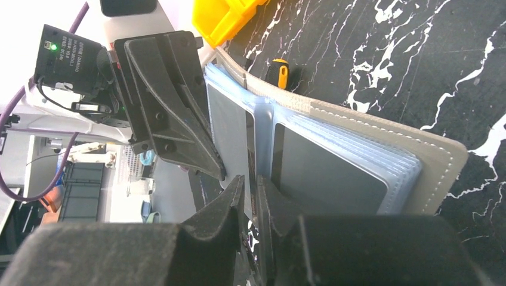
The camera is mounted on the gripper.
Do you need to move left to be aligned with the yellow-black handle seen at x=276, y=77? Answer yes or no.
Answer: no
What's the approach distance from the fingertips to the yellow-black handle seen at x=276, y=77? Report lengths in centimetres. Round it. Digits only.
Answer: 18
